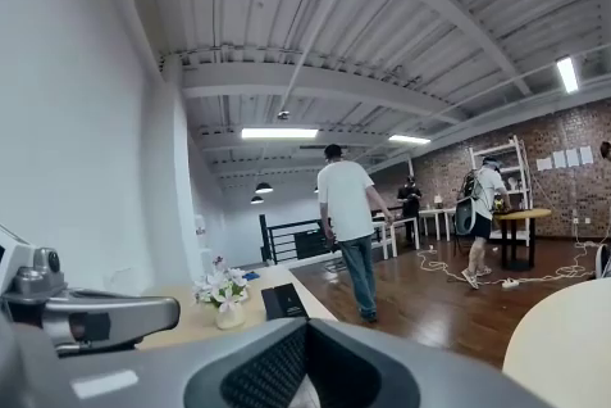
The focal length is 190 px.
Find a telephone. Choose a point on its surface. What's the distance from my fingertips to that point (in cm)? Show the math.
Where the fingertips would meet: at (298, 315), depth: about 10.7 cm
Telephone: at (282, 300), depth: about 59.6 cm
Ahead = object depth - fingertip depth = 59.6 - 10.7 = 48.9 cm
Right of the fingertips: about -8.3 cm
Down from the fingertips: about 19.4 cm
Distance = sqrt(ahead^2 + right^2 + down^2) = sqrt(48.9^2 + (-8.3)^2 + 19.4^2) = 53.3 cm
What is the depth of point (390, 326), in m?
1.573
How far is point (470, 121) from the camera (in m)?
3.093
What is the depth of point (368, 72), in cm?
225.2
